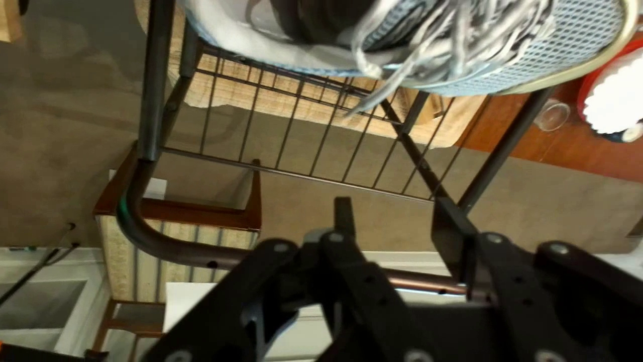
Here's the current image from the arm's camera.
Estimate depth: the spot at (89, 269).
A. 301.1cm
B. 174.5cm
B
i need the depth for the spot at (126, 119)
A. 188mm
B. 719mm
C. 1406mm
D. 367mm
C
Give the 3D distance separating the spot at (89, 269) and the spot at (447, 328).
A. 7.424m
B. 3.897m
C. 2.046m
C
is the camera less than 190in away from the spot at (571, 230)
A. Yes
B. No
A
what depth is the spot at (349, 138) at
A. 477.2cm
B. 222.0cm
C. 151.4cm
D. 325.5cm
C
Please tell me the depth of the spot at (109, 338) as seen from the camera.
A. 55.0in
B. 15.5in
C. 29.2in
A
